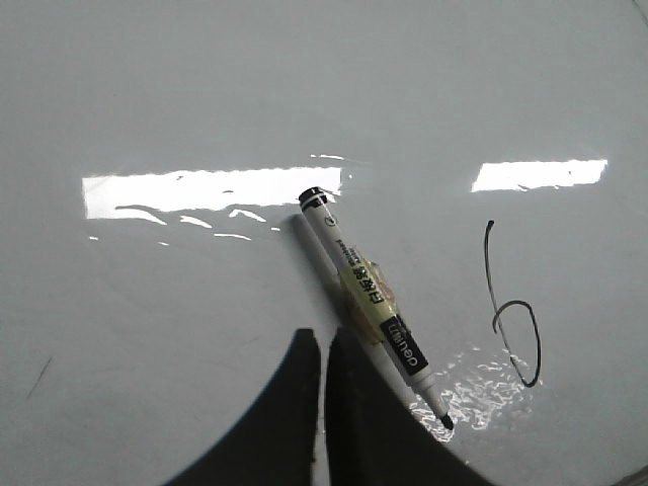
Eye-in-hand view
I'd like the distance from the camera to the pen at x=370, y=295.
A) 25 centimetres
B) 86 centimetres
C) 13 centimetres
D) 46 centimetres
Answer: A) 25 centimetres
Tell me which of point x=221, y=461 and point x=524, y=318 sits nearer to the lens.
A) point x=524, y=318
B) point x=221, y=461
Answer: B) point x=221, y=461
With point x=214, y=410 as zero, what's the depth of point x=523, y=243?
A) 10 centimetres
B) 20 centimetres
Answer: A) 10 centimetres
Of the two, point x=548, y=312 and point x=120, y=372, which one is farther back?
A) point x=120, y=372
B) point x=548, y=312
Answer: B) point x=548, y=312
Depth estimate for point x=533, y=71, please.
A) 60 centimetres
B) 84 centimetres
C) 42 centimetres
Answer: C) 42 centimetres
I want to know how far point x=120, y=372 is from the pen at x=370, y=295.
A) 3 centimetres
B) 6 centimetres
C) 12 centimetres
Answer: C) 12 centimetres
